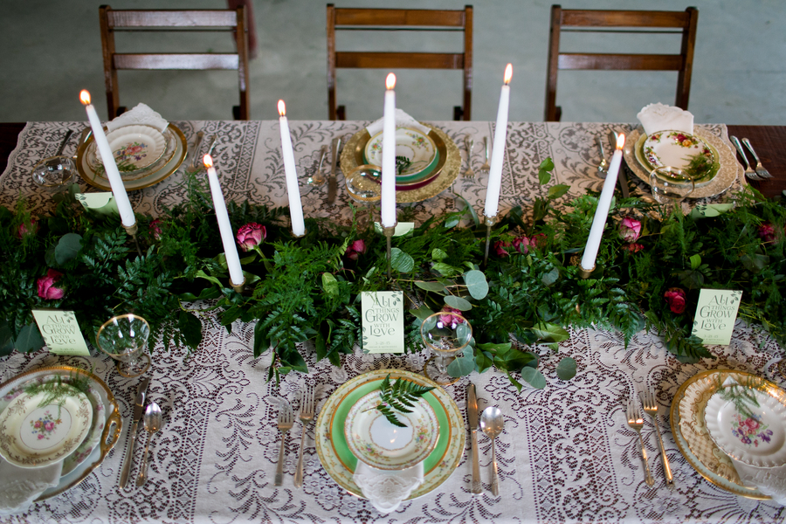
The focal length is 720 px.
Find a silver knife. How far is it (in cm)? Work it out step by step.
Pixel: (474, 431)
Opposite edges: (470, 383), (478, 492)
Size in the image = √((478 − 470)² + (492 − 383)²) = 109 px
Real size ≈ 19.7 cm
Distance = focal length × real size ÷ size in the image = 720 × 19.7 ÷ 109 = 130.1 cm
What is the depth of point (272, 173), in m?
1.75
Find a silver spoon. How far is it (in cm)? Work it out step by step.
Pixel: (492, 432)
Opposite edges: (491, 406), (495, 496)
Size in the image = √((495 − 491)² + (496 − 406)²) = 90 px
Real size ≈ 16.1 cm
Distance = focal length × real size ÷ size in the image = 720 × 16.1 ÷ 90 = 128.8 cm
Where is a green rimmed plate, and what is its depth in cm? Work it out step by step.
Pixel: (345, 457)
Opposite edges: (317, 427), (465, 437)
Size in the image = √((465 − 317)² + (437 − 427)²) = 148 px
Real size ≈ 25.9 cm
Distance = focal length × real size ÷ size in the image = 720 × 25.9 ÷ 148 = 126.0 cm
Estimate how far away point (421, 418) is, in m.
1.28
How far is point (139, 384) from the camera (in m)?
1.35
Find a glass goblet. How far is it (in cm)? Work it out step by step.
Pixel: (444, 343)
Opposite edges: (437, 382), (450, 313)
Size in the image = √((450 − 437)² + (382 − 313)²) = 70 px
Real size ≈ 13.1 cm
Distance = focal length × real size ÷ size in the image = 720 × 13.1 ÷ 70 = 134.7 cm
